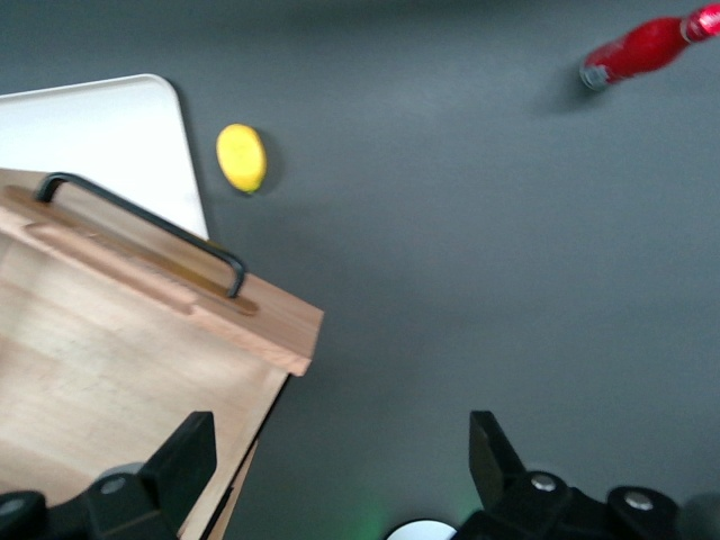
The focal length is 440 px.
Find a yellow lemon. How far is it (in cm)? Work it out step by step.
Pixel: (241, 152)
Endpoints: (233, 124), (250, 193)
Apparent size = √((250 − 233)² + (193 − 124)²) = 71 px
Physical size ≈ 8.6 cm
Depth = focal length × physical size / apparent size = 440 × 8.6 / 71 = 53.3 cm
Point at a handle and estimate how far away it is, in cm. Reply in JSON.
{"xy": [53, 180], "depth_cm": 30.9}
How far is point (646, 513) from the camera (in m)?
0.084
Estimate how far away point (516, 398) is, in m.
0.665
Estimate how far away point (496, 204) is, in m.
0.600
